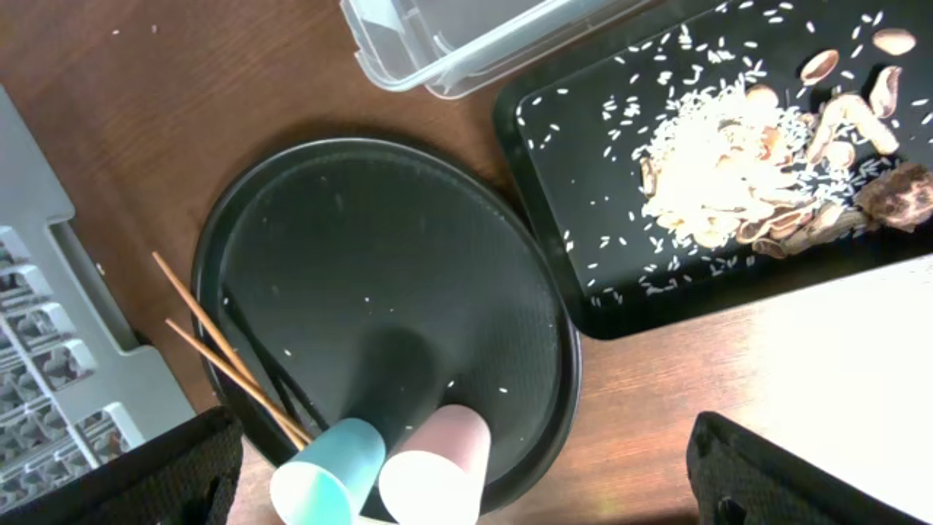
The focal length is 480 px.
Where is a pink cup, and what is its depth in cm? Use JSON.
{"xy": [432, 476], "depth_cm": 33.5}
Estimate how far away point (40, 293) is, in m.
0.438
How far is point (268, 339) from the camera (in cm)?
45.5
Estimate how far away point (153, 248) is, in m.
0.471
